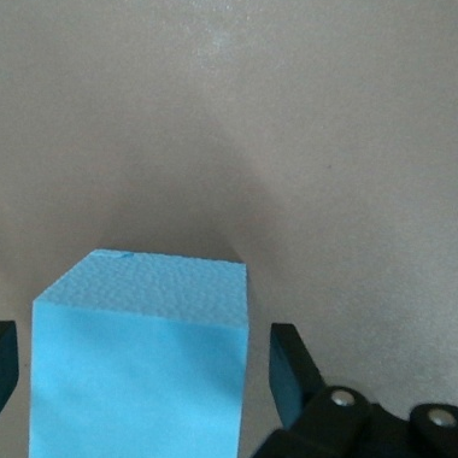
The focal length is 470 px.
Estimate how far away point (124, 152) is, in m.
0.180
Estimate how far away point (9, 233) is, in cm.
19.0
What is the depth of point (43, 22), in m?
0.178
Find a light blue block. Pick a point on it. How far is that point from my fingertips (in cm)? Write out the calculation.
Where the fingertips would meet: pixel (143, 356), depth ≈ 16.4 cm
Light blue block: pixel (140, 334), depth ≈ 12.4 cm
Forward = object depth - fingertip depth = 12.4 - 16.4 = -4.0 cm
Right of the fingertips ≈ 0.2 cm
Down from the fingertips ≈ -2.1 cm
Distance = sqrt(forward^2 + right^2 + down^2) = sqrt((-4.0)^2 + 0.2^2 + (-2.1)^2) = 4.5 cm
